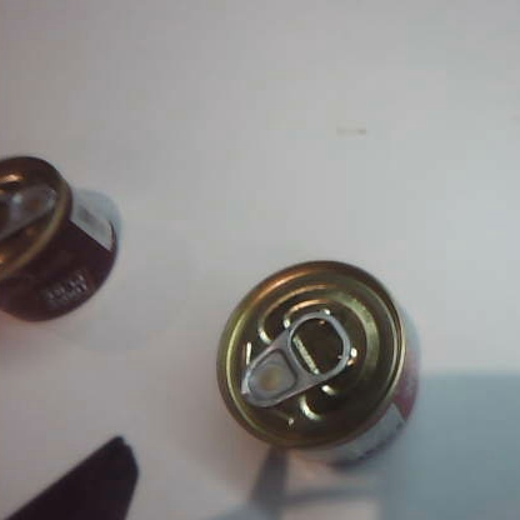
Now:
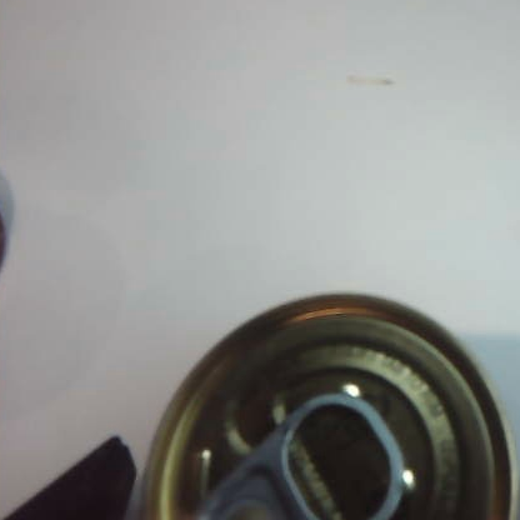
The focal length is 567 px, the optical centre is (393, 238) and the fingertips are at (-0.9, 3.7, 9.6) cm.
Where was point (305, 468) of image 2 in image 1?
[300, 349]
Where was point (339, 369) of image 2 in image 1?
[319, 301]
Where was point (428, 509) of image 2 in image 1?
[362, 365]
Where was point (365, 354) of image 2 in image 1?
[333, 292]
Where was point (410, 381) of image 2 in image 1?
[356, 305]
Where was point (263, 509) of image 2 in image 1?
[278, 368]
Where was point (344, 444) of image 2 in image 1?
[321, 338]
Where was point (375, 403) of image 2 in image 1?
[337, 316]
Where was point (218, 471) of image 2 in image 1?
[255, 352]
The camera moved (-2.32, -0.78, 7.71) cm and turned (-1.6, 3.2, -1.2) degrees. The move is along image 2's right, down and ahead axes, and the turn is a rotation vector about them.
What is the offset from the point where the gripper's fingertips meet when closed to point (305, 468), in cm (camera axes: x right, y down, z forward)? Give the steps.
Same point in image 1: (300, 349)
Lens distortion: small
Without the rotation = (300, 349) rotated by (1.6, -3.2, 1.2) degrees = (266, 331)
Parallax in y = 331 - 468 = -137 px
Pixels from centre = 331 - 238 = 93 px
Depth = (focal length * move down - pixels from centre * move ahead) / parallax = (567 * (-0.78) - 93 * 7.71) / (-137) = (-442.26 - 717.03) / (-137) = -1159.29 / (-137) = 8.5 cm
Right of the camera = (x - centre x) * depth / focal length = (305 - 393) * 8.5 / 567 = -1.3 cm
Down from the camera = (y - centre y) * depth / focal length = (468 - 238) * 8.5 / 567 = 3.4 cm
From the fingertips = (right, down, depth) - fingertips = (-1.3, 3.4, 8.5) - (-0.9, 3.7, 9.6) = (-0.4, -0.3, -1.1) cm
Between the fingers? yes
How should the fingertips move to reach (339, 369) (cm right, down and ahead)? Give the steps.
Same point in image 1: (319, 301)
Lens distortion: small
Without the rotation = (319, 301) rotated by (1.6, -3.2, 1.2) degrees = (286, 284)
Parallax in y = 284 - 369 = -85 px
Pixels from centre = 284 - 238 = 46 px
Depth = (focal length * move down - pixels from centre * move ahead) / parallax = (567 * (-0.78) - 46 * 7.71) / (-85) = (-442.26 - 354.66) / (-85) = -796.92 / (-85) = 9.4 cm
Right of the camera = (x - centre x) * depth / focal length = (339 - 393) * 9.4 / 567 = -0.9 cm
Down from the camera = (y - centre y) * depth / focal length = (369 - 238) * 9.4 / 567 = 2.2 cm
From the fingertips = (right, down, depth) - fingertips = (-0.9, 2.2, 9.4) - (-0.9, 3.7, 9.6) = (0.0, -1.5, -0.2) cm
Between the fingers? maybe
